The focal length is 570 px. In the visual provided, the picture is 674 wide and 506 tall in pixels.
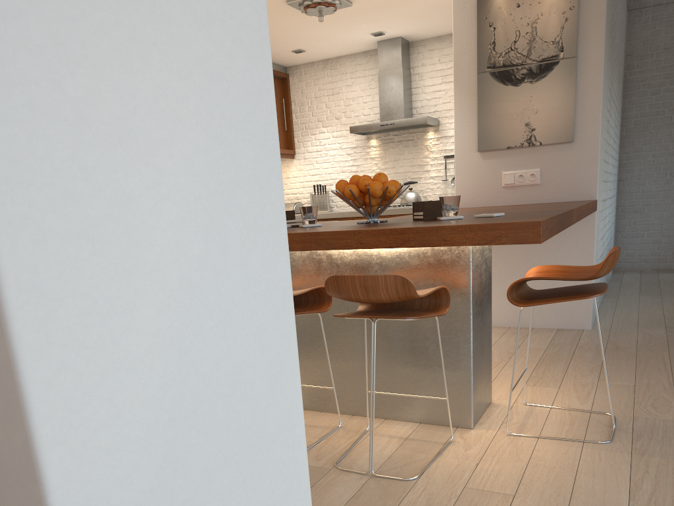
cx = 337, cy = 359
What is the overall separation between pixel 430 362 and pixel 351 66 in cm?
596

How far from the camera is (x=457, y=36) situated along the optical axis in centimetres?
409

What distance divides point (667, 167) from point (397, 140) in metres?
3.13

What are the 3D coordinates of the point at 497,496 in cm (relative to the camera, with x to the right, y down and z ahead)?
(56, 47, 199)

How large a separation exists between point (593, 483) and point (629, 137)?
5.98m

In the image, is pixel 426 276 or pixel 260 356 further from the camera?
pixel 426 276

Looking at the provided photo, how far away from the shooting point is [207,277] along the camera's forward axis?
692 mm

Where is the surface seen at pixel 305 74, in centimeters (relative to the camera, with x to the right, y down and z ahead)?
(-42, -376, 754)

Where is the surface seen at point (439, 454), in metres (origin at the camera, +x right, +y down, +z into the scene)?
(0.42, 0.39, 2.33)

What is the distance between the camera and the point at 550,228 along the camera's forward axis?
202cm

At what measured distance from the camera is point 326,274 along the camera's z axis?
8.88 feet

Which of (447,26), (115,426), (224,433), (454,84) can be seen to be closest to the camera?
(115,426)

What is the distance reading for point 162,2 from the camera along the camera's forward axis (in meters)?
0.60

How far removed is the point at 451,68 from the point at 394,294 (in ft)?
18.9

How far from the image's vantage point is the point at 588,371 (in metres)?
3.26

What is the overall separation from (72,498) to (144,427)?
0.10 meters

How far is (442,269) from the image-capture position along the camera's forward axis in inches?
96.2

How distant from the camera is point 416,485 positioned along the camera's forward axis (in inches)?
82.9

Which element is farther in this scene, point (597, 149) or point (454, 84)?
point (454, 84)

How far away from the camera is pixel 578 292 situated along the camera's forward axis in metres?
2.30

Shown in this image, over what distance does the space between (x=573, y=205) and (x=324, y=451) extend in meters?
1.88

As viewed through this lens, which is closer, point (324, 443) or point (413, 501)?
point (413, 501)

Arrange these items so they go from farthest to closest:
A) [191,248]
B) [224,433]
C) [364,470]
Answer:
[364,470]
[224,433]
[191,248]
